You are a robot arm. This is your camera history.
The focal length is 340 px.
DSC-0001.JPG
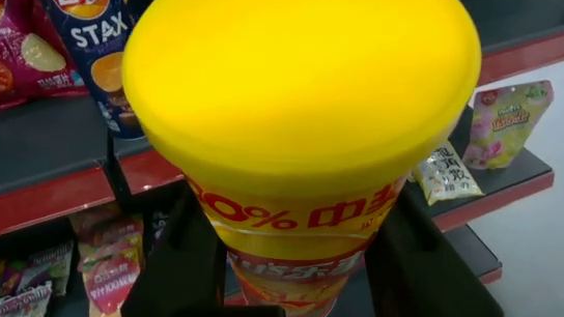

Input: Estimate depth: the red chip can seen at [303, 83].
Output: 5.6cm.
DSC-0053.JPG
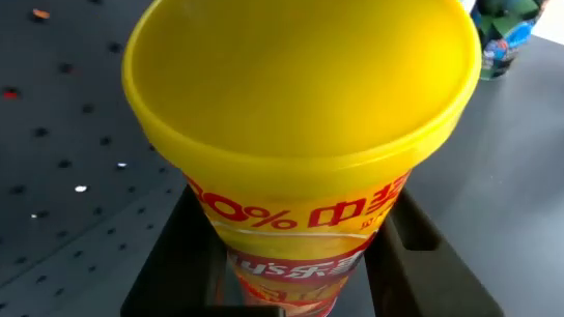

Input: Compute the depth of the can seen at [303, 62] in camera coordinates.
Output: 6.0cm.
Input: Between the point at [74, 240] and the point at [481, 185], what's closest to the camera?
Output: The point at [74, 240].
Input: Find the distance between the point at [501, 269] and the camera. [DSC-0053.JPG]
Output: 25.9cm.
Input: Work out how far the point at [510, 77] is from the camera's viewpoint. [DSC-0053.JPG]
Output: 43.2cm.
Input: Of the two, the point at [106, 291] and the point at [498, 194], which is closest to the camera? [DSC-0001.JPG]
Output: The point at [106, 291].
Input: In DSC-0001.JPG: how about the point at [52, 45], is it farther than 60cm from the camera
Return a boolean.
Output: False
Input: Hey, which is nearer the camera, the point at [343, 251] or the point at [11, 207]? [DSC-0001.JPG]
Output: The point at [343, 251].
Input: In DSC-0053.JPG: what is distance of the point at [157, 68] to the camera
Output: 6.0cm.
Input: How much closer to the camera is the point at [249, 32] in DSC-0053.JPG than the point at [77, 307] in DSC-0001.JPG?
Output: 58.9cm.
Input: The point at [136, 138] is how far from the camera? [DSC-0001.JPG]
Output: 36.9cm.
